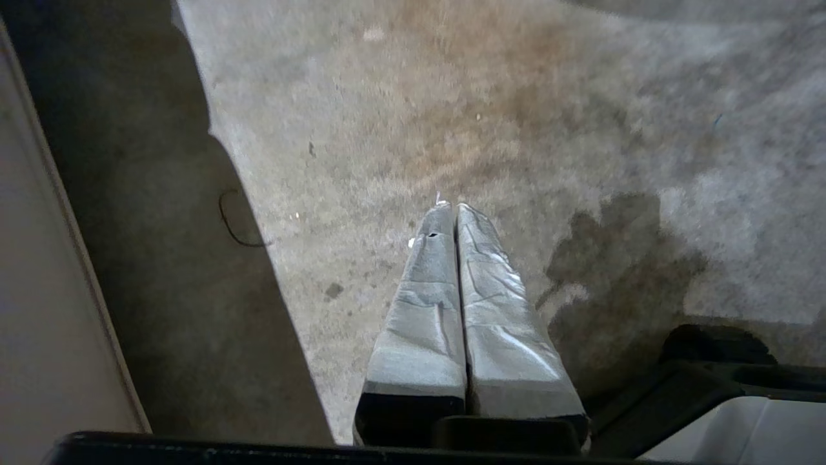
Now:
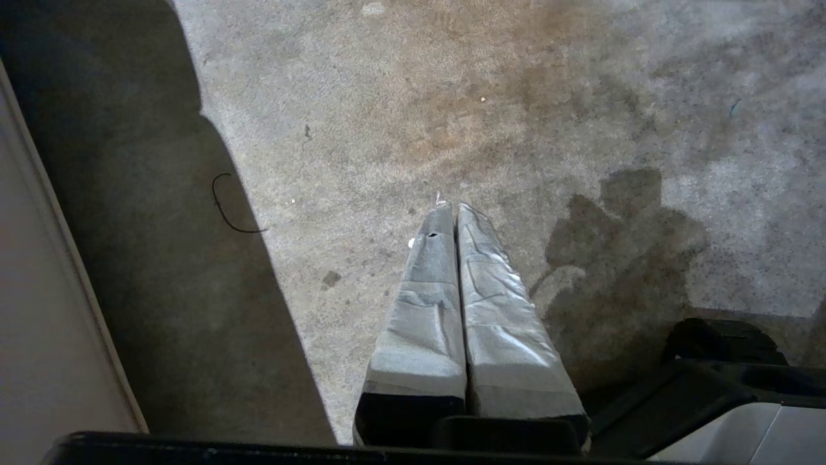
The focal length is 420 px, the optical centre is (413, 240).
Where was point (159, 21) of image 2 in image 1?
[172, 48]
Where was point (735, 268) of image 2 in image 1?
[726, 276]
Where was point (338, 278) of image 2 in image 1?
[340, 289]
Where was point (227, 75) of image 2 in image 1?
[235, 97]
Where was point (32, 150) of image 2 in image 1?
[52, 167]
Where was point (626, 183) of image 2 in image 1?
[618, 195]
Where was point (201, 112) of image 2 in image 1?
[210, 132]
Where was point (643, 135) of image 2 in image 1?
[631, 149]
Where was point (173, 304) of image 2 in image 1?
[179, 317]
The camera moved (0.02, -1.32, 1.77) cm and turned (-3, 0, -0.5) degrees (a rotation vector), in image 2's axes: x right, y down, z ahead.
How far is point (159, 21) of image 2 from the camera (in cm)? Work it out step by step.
Match in image 1: (172, 48)
Lens distortion: small
With the camera's turn undone = (172, 48) rotated by (3, 0, 0.5) degrees = (168, 19)
Disparity in x = 168 − 159 = 9 px, too small to triangulate
Depth by eye ≈ 51.9 cm
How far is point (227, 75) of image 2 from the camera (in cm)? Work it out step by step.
Match in image 1: (235, 97)
Lens distortion: small
With the camera's turn undone = (235, 97) rotated by (3, 0, 0.5) degrees = (233, 70)
Disparity in x = 233 − 227 = 6 px, too small to triangulate
Depth by eye ≈ 52.2 cm
